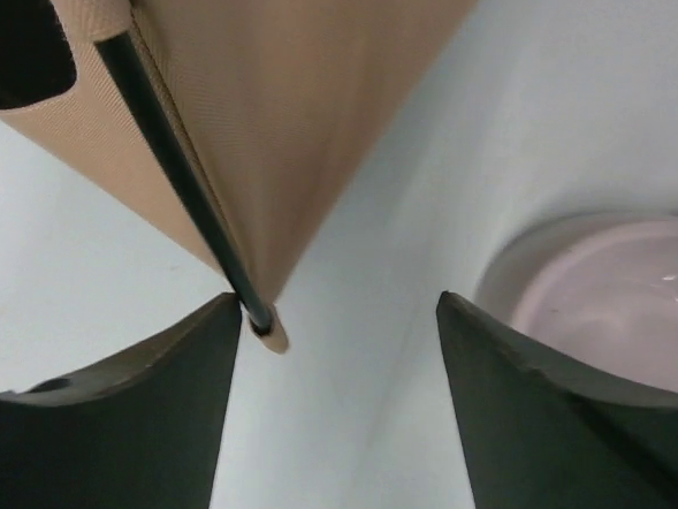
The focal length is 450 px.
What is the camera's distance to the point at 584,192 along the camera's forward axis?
0.26 metres

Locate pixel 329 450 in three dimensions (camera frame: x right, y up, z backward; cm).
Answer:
(-0.6, -11.5, -26.7)

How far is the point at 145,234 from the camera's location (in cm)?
30.8

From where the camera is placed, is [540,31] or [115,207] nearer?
[540,31]

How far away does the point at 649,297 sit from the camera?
0.772ft

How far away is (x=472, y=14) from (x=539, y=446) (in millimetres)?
294

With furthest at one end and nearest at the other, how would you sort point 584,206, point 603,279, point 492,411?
point 584,206 → point 603,279 → point 492,411

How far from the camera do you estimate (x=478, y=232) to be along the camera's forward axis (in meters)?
0.27

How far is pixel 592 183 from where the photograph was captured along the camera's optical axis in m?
0.26

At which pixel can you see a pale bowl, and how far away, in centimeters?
[625, 296], 23.6 centimeters

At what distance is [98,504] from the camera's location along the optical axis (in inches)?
2.70

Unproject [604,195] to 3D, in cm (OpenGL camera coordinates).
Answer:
(15.6, 3.5, -26.1)

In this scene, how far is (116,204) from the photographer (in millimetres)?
315

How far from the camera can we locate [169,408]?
0.291 feet

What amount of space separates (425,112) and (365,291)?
0.397 ft

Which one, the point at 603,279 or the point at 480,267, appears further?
the point at 480,267

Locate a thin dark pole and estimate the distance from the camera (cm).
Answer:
(177, 168), 10.4 cm

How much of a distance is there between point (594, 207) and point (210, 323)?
0.778 ft

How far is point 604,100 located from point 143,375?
0.967ft
